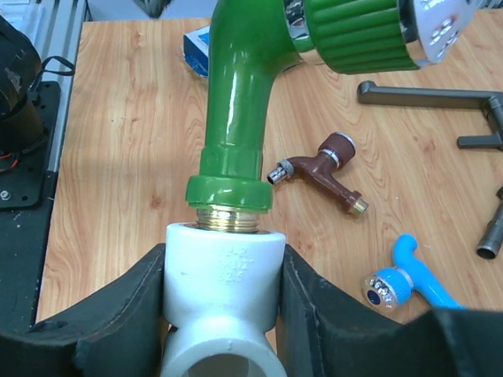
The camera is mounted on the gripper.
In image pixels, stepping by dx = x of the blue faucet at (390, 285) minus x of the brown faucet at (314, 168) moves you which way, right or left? Right
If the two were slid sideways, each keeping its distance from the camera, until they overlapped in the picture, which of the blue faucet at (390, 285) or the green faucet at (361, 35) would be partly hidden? The blue faucet
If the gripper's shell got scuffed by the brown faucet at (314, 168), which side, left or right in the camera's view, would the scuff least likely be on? Left
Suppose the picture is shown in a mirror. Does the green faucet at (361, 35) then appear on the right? No
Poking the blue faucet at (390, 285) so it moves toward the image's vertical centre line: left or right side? Right
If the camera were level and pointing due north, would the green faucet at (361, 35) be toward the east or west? East
